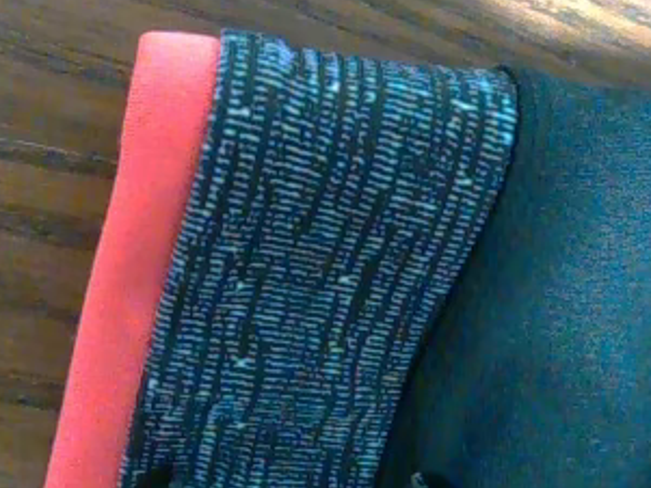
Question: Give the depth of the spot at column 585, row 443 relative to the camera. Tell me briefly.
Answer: It's 12.0cm away.

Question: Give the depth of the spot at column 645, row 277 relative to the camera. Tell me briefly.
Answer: It's 12.3cm away.

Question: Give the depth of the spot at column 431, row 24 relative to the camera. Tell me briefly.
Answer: It's 10.6cm away.

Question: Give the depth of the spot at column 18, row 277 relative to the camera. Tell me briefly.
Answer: It's 8.6cm away.

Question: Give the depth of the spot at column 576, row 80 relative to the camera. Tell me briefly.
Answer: It's 11.8cm away.

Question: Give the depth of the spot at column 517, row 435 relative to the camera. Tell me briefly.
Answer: It's 11.4cm away.

